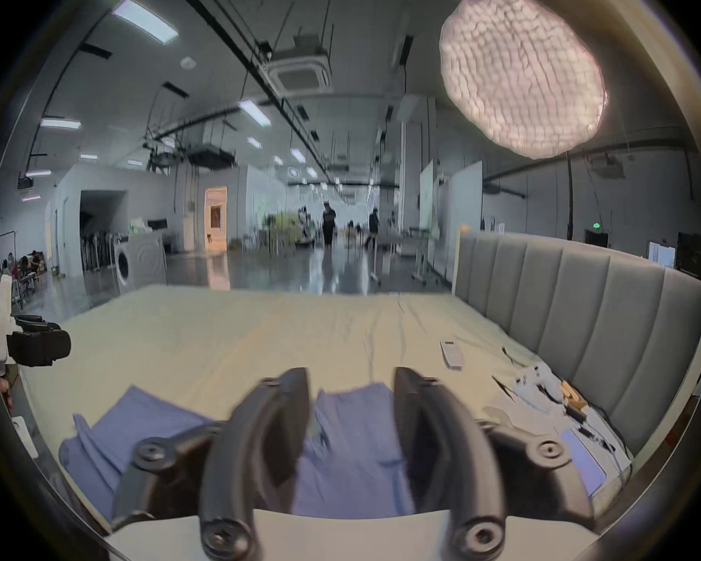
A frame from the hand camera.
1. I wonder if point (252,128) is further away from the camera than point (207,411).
Yes
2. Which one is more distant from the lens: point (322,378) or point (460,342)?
Point (460,342)
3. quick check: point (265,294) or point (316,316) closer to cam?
Point (316,316)
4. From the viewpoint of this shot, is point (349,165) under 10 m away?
Yes
